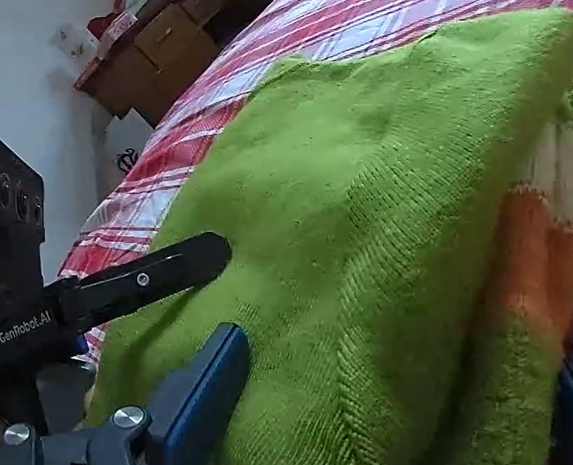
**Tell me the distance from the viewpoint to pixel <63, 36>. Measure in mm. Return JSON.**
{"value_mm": 1650}

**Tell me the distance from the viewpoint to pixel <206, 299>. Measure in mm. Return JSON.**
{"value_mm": 146}

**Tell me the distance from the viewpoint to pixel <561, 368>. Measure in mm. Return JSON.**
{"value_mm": 78}

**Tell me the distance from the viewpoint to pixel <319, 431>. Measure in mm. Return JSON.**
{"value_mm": 82}

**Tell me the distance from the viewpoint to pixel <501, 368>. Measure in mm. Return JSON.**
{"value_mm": 79}

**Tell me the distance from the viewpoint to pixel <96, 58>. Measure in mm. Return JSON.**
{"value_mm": 1599}

